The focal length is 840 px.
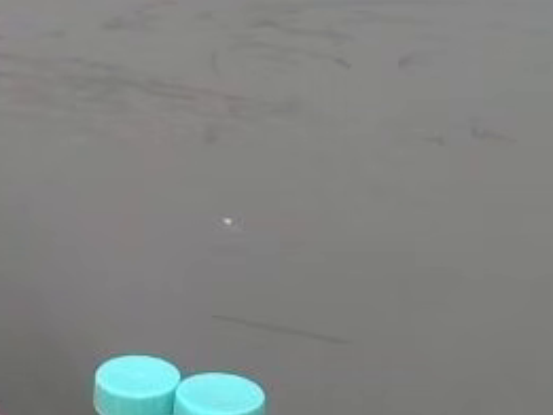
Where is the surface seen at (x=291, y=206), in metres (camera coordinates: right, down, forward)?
(0.010, 0.000, 0.668)

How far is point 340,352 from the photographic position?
68.8 cm

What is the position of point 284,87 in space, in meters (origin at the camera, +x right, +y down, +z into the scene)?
(0.004, -0.087, 0.644)

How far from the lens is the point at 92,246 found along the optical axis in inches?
29.42

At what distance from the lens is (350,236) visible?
659 millimetres

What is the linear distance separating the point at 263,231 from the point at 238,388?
380 millimetres

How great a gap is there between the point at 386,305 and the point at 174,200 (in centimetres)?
19.3

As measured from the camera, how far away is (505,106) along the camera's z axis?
1.954 feet

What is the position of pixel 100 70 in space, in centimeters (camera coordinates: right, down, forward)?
(-14.6, -11.2, 69.6)

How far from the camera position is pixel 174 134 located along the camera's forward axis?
2.253 feet

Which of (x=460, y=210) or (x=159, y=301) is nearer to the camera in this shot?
(x=460, y=210)

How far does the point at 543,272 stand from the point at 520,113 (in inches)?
4.42

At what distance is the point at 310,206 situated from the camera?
0.662 meters

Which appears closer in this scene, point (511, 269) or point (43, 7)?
point (511, 269)

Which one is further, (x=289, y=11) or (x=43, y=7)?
(x=43, y=7)

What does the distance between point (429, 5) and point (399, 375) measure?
0.912ft

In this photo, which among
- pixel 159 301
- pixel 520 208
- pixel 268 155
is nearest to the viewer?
pixel 520 208

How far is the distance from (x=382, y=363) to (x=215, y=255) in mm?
162

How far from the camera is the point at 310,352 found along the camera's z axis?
697mm

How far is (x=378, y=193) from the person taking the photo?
0.642m

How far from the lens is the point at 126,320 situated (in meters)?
0.756

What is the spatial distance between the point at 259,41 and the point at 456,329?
26.0 centimetres

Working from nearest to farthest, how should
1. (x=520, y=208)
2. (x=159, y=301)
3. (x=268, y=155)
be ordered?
(x=520, y=208) → (x=268, y=155) → (x=159, y=301)
